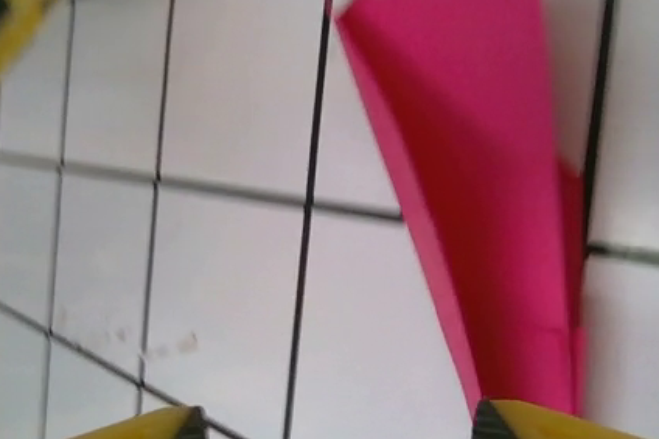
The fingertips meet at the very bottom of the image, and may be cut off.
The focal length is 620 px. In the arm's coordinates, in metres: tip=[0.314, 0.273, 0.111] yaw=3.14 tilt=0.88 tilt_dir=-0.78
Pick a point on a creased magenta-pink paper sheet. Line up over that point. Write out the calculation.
Creased magenta-pink paper sheet: at (446, 53)
Spot straight below the gripper: (567, 364)
Error right in the image ≈ -0.028 m
Error up in the image ≈ 0.090 m
Image right, in the arm's axes = (cos(yaw), sin(yaw)) = (cos(3.14), sin(3.14)) = (-1.000, 0.002)
Image up, in the arm's axes = (-sin(yaw), cos(yaw)) = (-0.002, -1.000)
Move = error right × image right + error up × image up = -0.028 × (-1.000, 0.002) + 0.090 × (-0.002, -1.000) = (0.028, -0.090) m
Goal = tip + move = (0.314, 0.273) + (0.028, -0.090) = (0.342, 0.183) m
Distance to move = √(0.028² + (-0.090)²) = 0.094 m
Already lined up (within 0.02 m)? 0.094 ≥ 0.02, so no
